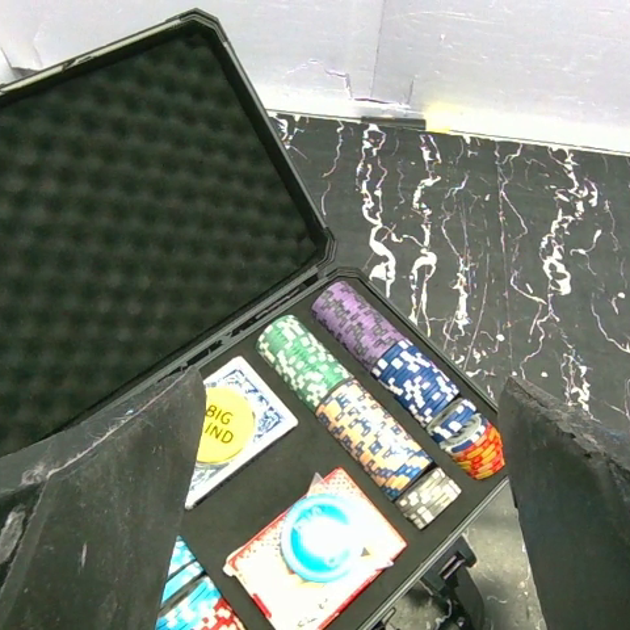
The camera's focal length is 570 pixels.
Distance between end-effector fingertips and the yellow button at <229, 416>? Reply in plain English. 0.237 meters from the fingertips.
